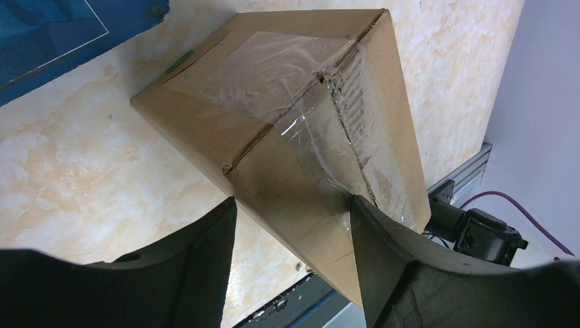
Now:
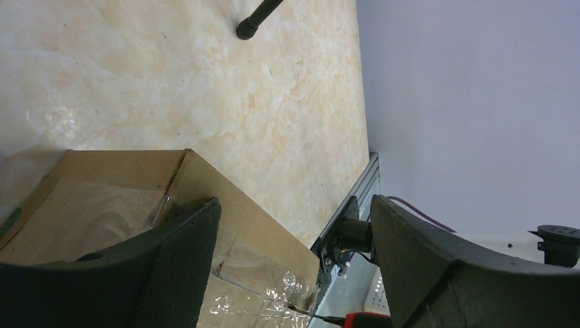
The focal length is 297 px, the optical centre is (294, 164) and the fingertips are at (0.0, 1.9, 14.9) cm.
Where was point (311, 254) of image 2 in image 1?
[427, 201]
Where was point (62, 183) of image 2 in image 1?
[234, 33]
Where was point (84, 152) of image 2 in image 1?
[258, 13]
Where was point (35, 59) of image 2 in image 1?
out of view
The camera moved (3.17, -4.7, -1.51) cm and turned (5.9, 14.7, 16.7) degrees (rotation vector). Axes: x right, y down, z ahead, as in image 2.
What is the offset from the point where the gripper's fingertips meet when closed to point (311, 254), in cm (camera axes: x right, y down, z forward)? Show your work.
In image 1: (427, 201)
Lens distortion: small
With the camera's turn undone = (427, 201) rotated by (-5.9, -14.7, -16.7) degrees = (354, 201)
Parallax in y = 201 - 254 = -53 px
Pixels from centre = 201 - 164 = 37 px
Depth = (focal length · move down - pixels from centre · move ahead) / parallax = (297 · (-4.7) - 37 · (-1.51)) / (-53) = (-1395.9 - (-55.87)) / (-53) = -1340.03 / (-53) = 25.3 cm
Right of the camera = (x - centre x) · depth / focal length = (311 - 294) · 25.3 / 297 = 1.4 cm
Down from the camera = (y - centre y) · depth / focal length = (254 - 164) · 25.3 / 297 = 7.7 cm
Offset = (right, down, depth) - fingertips = (1.4, 7.7, 25.3) - (0.0, 1.9, 14.9) = (1.4, 5.8, 10.4) cm
Between the fingers? no
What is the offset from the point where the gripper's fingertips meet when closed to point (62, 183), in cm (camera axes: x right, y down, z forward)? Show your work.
In image 1: (234, 33)
Lens distortion: small
With the camera's turn undone = (234, 33) rotated by (-5.9, -14.7, -16.7) degrees = (119, 92)
Parallax in y = 92 - 183 = -91 px
Pixels from centre = 92 - 164 = -72 px
Depth = (focal length · move down - pixels from centre · move ahead) / parallax = (297 · (-4.7) - (-72) · (-1.51)) / (-91) = (-1395.9 - 108.72) / (-91) = -1504.62 / (-91) = 16.5 cm
Right of the camera ≈ -13.1 cm
Down from the camera ≈ 1.1 cm
Offset = (right, down, depth) - fingertips = (-13.1, 1.1, 16.5) - (0.0, 1.9, 14.9) = (-13.1, -0.8, 1.6) cm
Between the fingers? no
